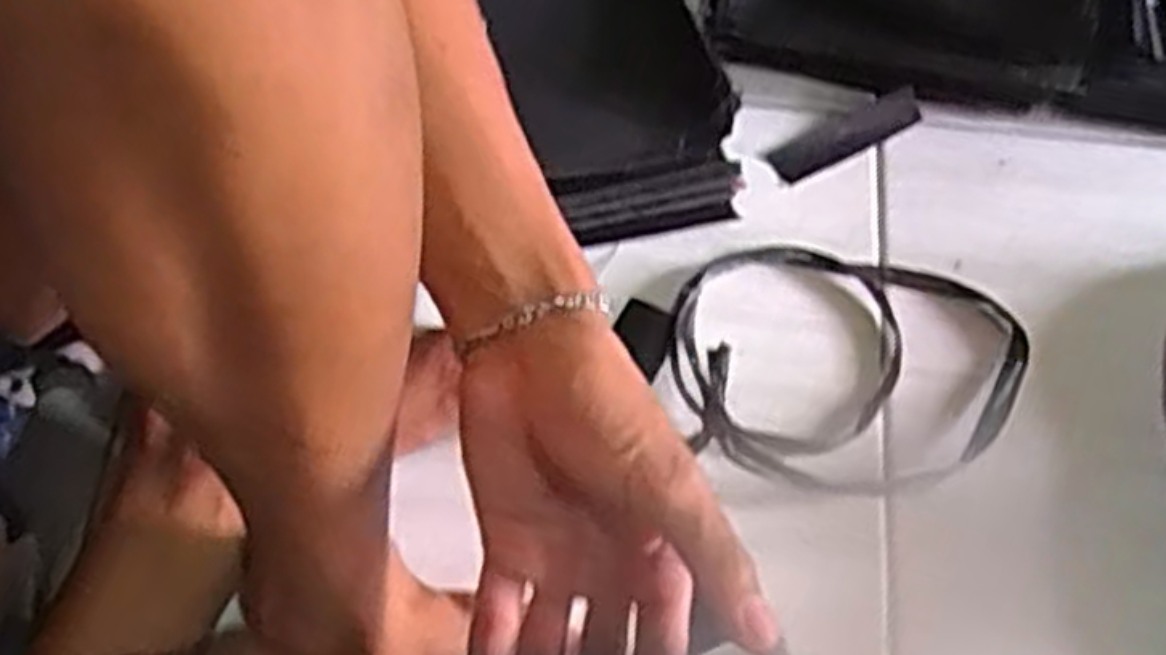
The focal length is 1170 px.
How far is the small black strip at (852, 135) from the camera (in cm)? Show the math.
Opposite edges: (772, 168), (916, 99)
Real size ≈ 9.6 cm
Size in the image = √((916 - 772)² + (168 - 99)²) = 160 px
Distance from the camera = focal length × real size / size in the image = 1170 × 9.6 / 160 = 70.2 cm
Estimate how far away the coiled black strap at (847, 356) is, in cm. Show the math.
Opposite edges: (666, 372), (1027, 372)
Real size ≈ 19.4 cm
Size in the image = 1027 - 666 = 361 px
Distance from the camera = focal length × real size / size in the image = 1170 × 19.4 / 361 = 62.9 cm
